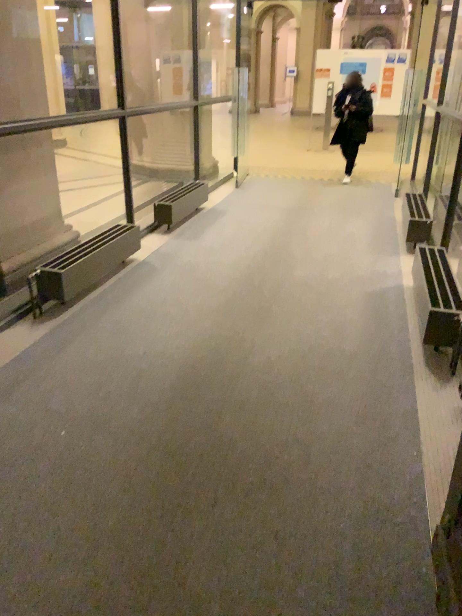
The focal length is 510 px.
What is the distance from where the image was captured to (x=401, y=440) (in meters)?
2.23

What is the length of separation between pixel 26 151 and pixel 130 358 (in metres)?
1.94

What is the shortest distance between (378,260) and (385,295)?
822 millimetres

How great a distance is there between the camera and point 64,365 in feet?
9.10

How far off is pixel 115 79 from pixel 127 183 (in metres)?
0.84

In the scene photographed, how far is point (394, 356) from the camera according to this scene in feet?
9.57

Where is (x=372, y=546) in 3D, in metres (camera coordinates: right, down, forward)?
(0.48, 0.82, 1.72)

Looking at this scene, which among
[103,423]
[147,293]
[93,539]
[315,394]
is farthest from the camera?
[147,293]

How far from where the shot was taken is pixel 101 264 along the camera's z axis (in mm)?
3816

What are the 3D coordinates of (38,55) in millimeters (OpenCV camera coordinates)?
(-1410, -1811, 3766)

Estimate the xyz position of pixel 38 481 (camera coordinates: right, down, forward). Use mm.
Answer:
(-737, 692, 1967)

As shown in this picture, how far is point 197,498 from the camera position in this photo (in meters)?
1.90

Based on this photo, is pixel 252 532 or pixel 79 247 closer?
pixel 252 532

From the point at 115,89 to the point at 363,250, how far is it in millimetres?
2582

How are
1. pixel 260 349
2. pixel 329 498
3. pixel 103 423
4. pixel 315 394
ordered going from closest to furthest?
pixel 329 498, pixel 103 423, pixel 315 394, pixel 260 349

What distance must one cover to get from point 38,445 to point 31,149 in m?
2.48

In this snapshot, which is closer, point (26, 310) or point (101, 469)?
point (101, 469)

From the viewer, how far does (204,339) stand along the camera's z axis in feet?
10.1

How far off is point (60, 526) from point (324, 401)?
1.31 m

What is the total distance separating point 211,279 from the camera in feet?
13.0

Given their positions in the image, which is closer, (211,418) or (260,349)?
(211,418)

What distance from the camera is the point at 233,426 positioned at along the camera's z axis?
2309mm

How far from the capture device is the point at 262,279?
157 inches
